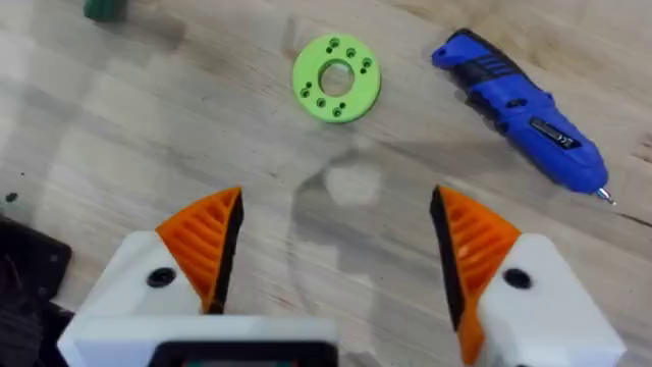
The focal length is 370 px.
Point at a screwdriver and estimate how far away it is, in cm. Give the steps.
Position in the image: (525, 109)
Endpoints: (448, 39), (605, 189)
Size in pixels = sqrt((605 - 448)^2 + (189 - 39)^2) = 217 px
Real size ≈ 20.4 cm
Depth = focal length * real size / size in pixels = 370 * 20.4 / 217 = 34.8 cm
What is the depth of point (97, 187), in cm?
41.8
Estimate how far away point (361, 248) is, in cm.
40.5
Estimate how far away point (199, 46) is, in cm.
40.1
